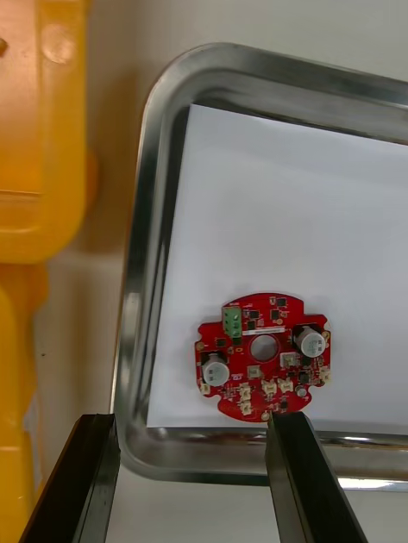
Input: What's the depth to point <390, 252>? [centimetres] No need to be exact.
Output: 22 centimetres
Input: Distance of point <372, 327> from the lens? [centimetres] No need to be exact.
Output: 24 centimetres
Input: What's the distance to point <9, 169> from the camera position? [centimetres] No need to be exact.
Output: 18 centimetres
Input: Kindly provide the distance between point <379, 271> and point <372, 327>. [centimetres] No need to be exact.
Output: 4 centimetres
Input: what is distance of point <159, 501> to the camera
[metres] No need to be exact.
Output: 0.27 metres
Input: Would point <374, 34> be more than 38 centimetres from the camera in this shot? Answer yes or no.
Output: no
